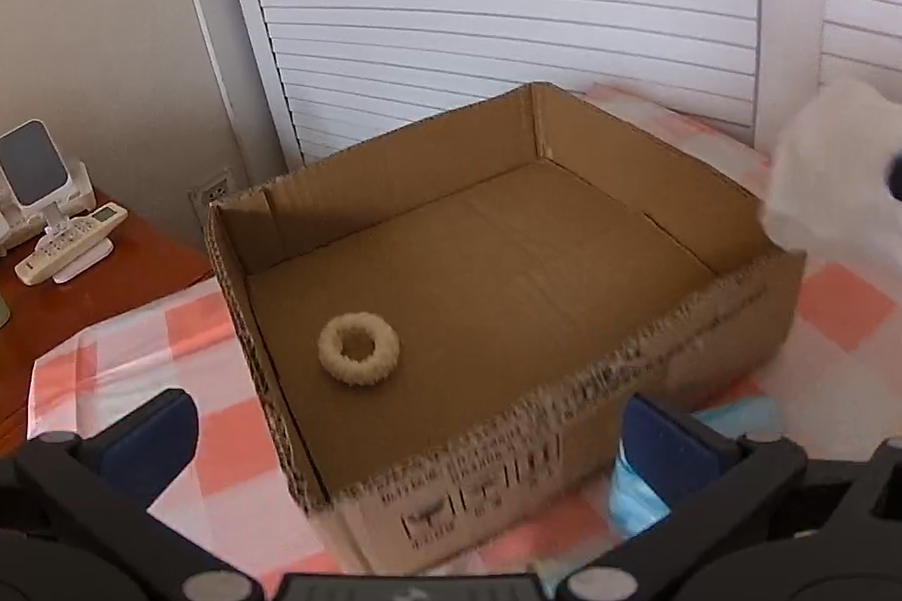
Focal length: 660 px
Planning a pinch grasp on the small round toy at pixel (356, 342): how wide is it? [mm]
41 millimetres
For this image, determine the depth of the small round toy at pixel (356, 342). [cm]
34.4 centimetres
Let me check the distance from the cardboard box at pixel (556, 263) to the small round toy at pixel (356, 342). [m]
0.129 metres
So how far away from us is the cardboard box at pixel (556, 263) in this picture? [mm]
385 millimetres
